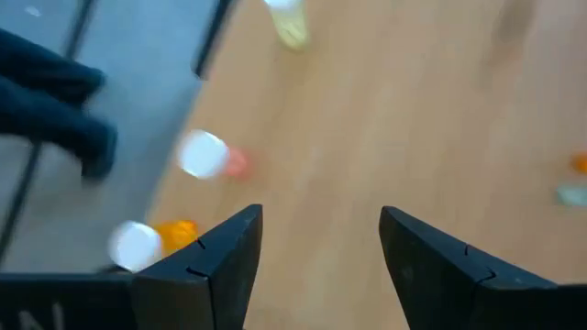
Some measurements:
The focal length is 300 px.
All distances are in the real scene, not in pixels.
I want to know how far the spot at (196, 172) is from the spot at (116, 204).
131.7 cm.
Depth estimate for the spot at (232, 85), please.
23.9 cm.
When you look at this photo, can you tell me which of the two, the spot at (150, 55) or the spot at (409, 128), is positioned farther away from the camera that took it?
The spot at (150, 55).
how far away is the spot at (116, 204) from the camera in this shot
126.6 cm.
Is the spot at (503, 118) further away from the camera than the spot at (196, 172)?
Yes.
